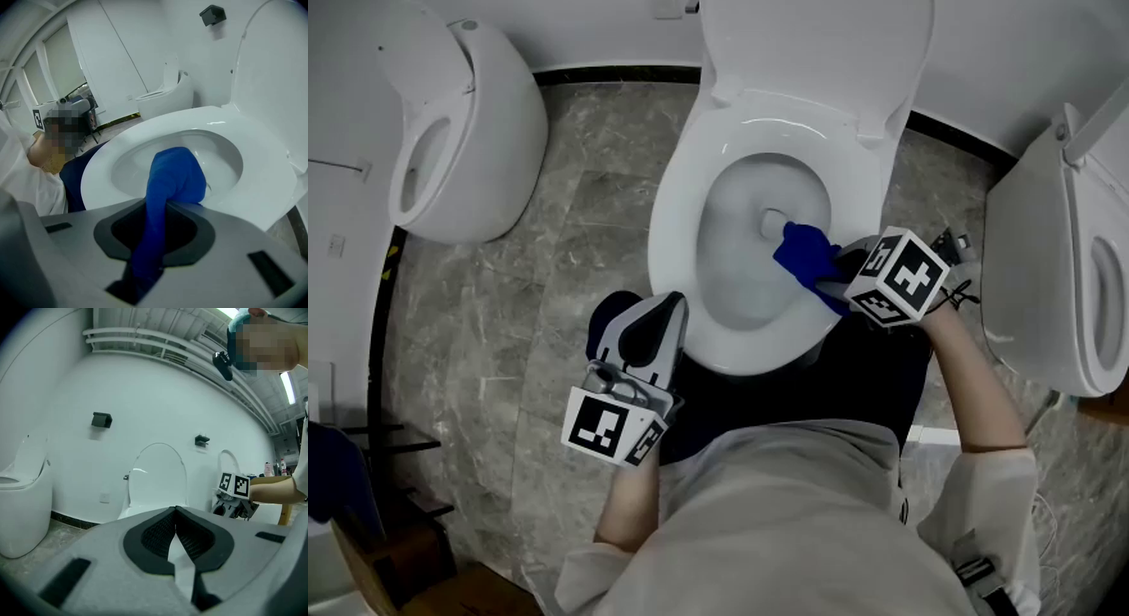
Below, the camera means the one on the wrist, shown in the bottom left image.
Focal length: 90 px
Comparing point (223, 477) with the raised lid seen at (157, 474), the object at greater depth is the raised lid seen at (157, 474).
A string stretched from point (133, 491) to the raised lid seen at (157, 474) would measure 17.0 centimetres.
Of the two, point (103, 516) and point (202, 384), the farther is point (202, 384).
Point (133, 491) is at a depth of 49.7 centimetres.
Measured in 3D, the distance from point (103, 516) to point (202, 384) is 241.3 centimetres.
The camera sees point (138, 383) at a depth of 98.3 centimetres.
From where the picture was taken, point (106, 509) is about 76.1 centimetres away.
